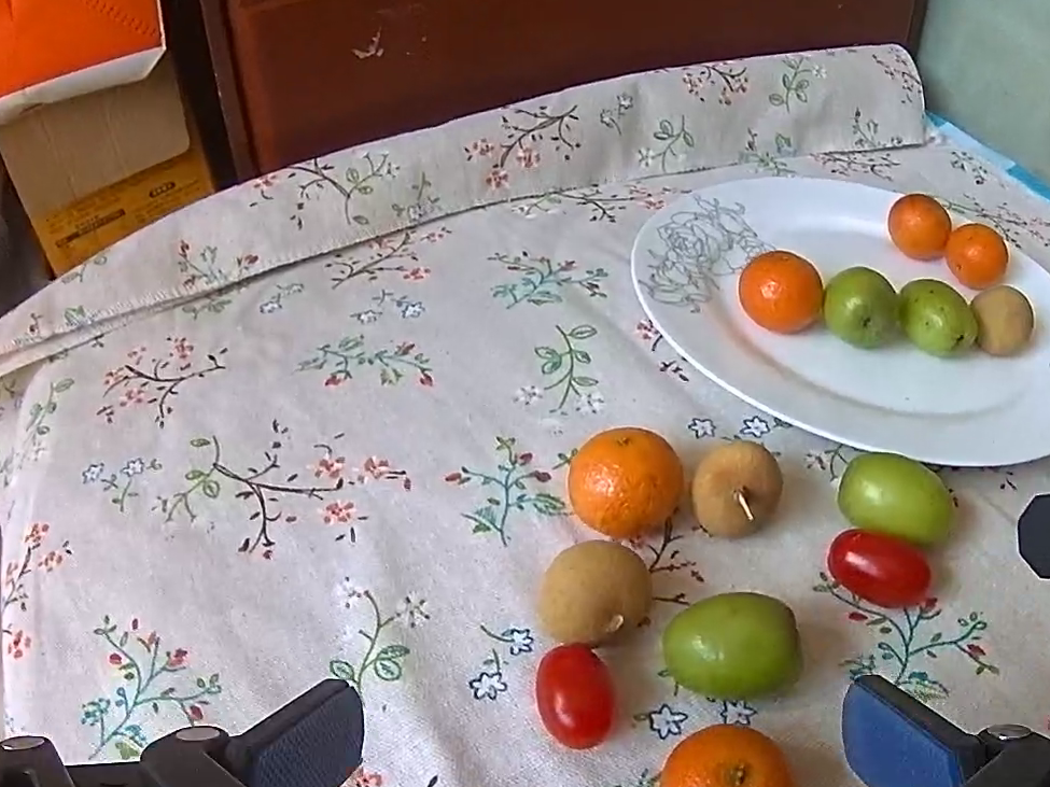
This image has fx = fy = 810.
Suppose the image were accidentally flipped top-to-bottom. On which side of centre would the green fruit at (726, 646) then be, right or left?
right

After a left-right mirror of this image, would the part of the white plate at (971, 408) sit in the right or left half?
left

